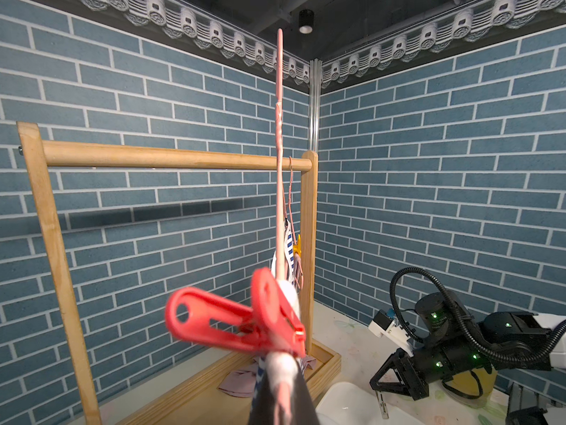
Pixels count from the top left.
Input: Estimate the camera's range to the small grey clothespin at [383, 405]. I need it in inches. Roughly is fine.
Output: 19in
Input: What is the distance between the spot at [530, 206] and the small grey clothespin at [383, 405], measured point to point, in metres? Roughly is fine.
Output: 0.58m
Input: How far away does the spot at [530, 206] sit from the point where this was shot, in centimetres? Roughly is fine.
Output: 59cm
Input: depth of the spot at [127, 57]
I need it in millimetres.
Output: 558mm
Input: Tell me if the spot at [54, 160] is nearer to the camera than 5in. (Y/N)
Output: N
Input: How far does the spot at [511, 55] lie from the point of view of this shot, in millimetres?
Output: 598mm
